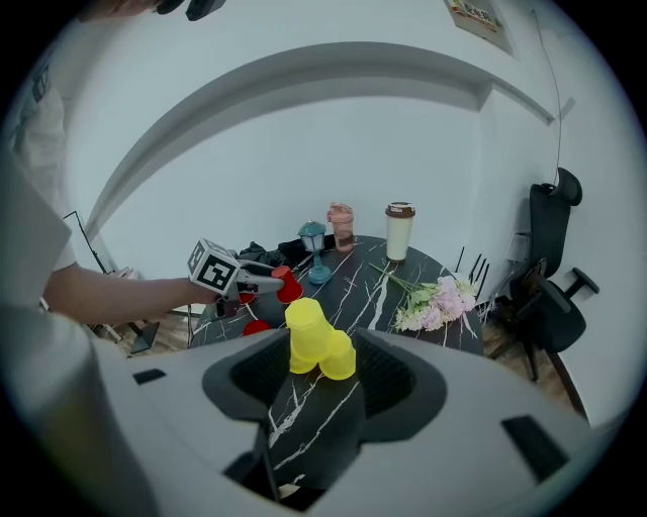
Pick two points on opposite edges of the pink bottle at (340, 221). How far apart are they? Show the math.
Real size ~ 18.5 cm
Edge pixels: (340, 203), (340, 250)
Size in the image = 250 - 203 = 47 px
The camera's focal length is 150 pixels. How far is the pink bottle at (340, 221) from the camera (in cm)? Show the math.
Distance = focal length * real size / size in the image = 150 * 18.5 / 47 = 59.0 cm
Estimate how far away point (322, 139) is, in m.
0.542
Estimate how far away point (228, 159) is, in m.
0.581
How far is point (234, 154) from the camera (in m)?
0.572
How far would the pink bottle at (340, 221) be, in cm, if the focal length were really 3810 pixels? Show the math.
Distance = focal length * real size / size in the image = 3810 * 18.5 / 47 = 1499.7 cm
